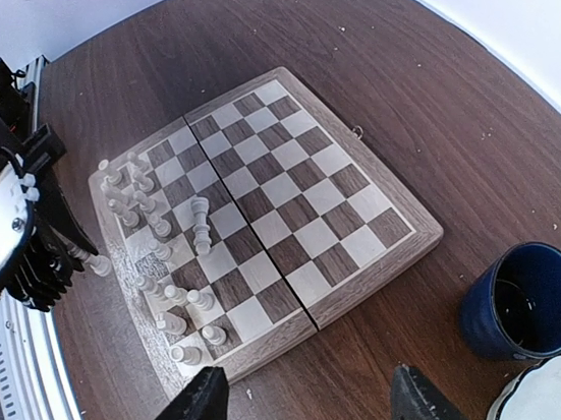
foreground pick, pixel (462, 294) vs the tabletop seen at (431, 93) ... Pixel (462, 294).
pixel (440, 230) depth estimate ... 29.1 centimeters.
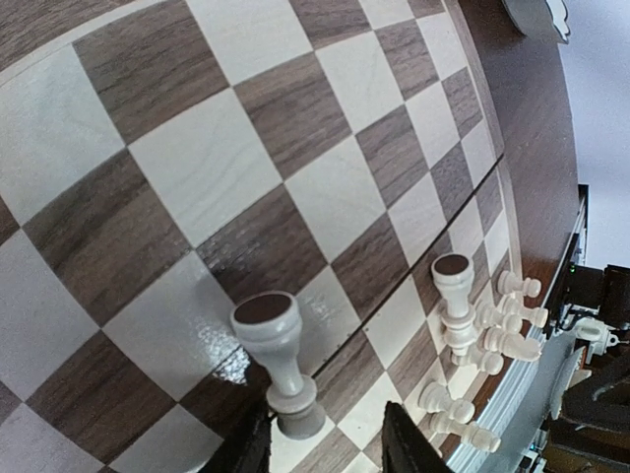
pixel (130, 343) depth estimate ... 6.9 centimeters.
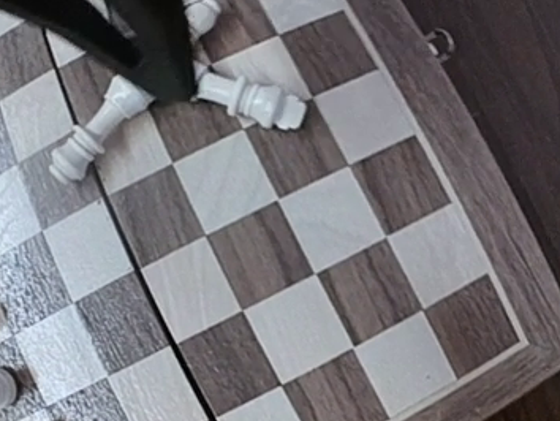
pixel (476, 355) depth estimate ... 19.0 centimeters.
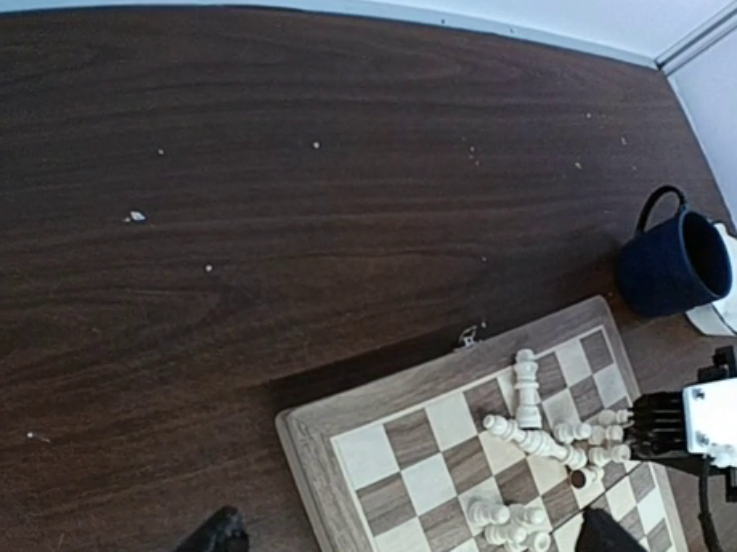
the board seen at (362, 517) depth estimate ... 28.3 centimeters.
